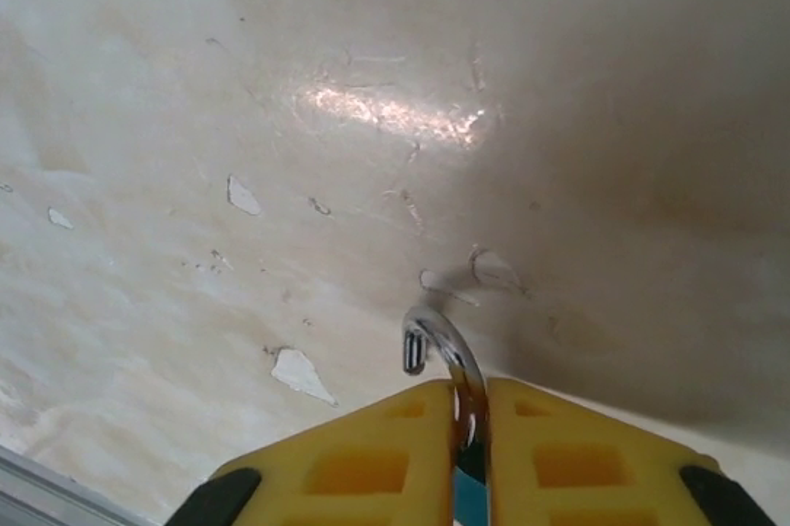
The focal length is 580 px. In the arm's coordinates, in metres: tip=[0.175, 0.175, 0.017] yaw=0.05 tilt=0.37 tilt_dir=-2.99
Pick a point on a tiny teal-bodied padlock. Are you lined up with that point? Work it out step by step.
Tiny teal-bodied padlock: at (468, 499)
Where the gripper would land: (489, 368)
Error right in the image ~ 0.003 m
Error up in the image ~ -0.009 m
Image right, in the arm's axes = (cos(yaw), sin(yaw)) = (cos(0.05), sin(0.05)) = (0.999, 0.050)
Image up, in the arm's axes = (-sin(yaw), cos(yaw)) = (-0.050, 0.999)
Move = error right * image right + error up * image up = 0.003 * (0.999, 0.050) + (-0.009) * (-0.050, 0.999) = (0.003, -0.009) m
Goal = tip + move = (0.175, 0.175) + (0.003, -0.009) = (0.178, 0.166) m
Length of the move = sqrt(0.003**2 + (-0.009)**2) = 0.009 m
Lined up (within 0.02 m)? 0.009 < 0.02, so yes
